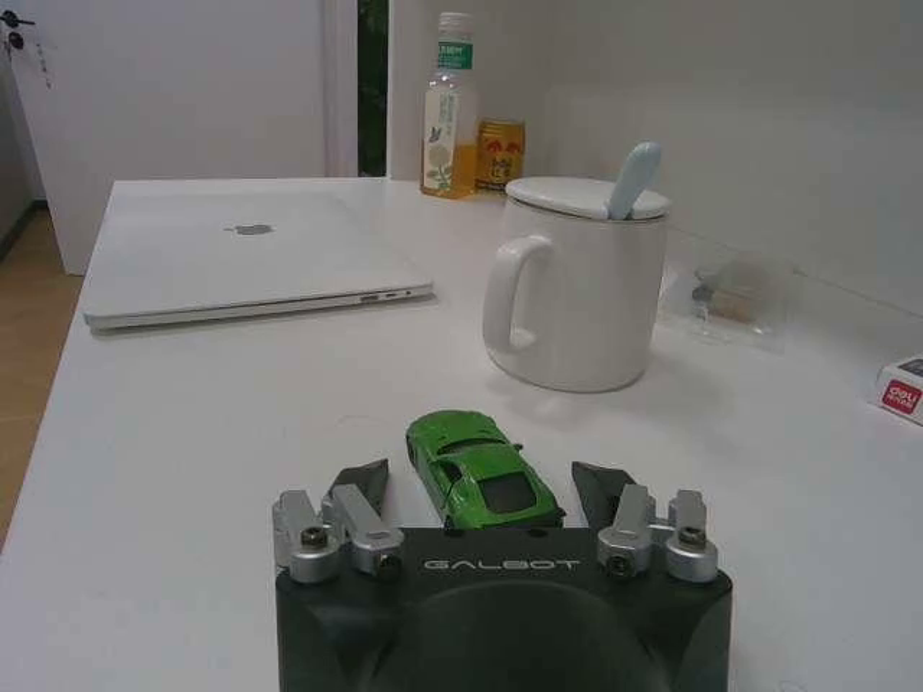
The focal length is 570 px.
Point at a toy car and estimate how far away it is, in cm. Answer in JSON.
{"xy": [480, 467], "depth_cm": 19.6}
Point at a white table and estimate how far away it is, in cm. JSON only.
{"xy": [172, 434], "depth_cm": 23.8}
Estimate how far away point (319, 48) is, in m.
1.947
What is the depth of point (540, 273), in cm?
26.9
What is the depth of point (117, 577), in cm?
17.3
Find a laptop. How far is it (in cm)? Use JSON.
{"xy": [247, 261], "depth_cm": 40.3}
